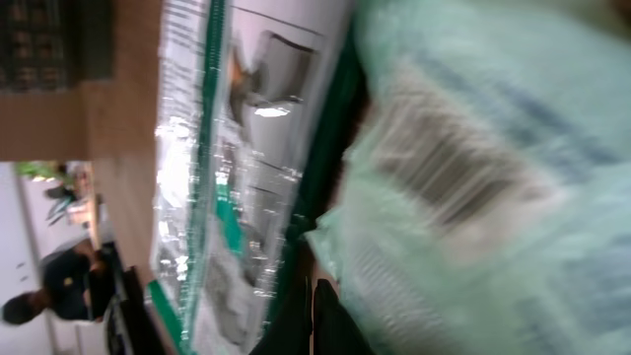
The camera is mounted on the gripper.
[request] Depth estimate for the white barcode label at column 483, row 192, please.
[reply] Roughly 6.0 cm from the viewpoint.
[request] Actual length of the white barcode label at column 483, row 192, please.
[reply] I'd put the white barcode label at column 483, row 192 at 3.4 cm.
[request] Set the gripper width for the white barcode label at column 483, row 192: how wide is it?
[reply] Just about 2.1 cm.
